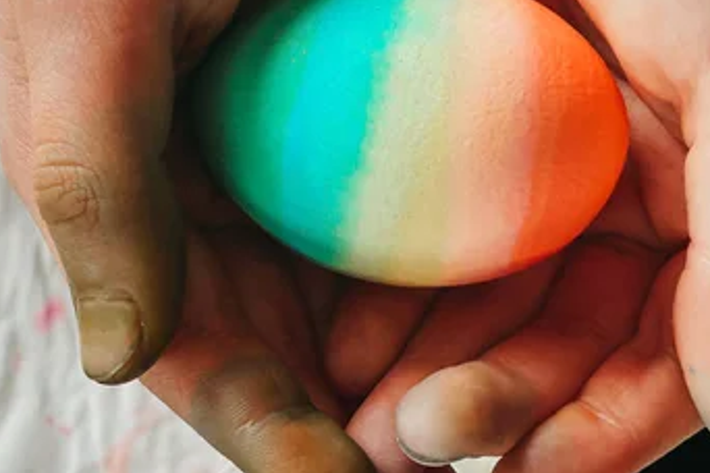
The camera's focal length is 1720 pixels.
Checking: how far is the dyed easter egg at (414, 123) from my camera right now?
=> around 21.8 cm
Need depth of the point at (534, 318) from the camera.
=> around 25.0 cm
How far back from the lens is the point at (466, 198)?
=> around 22.0 cm
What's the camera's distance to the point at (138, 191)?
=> around 20.9 cm
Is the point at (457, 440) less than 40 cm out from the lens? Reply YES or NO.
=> YES
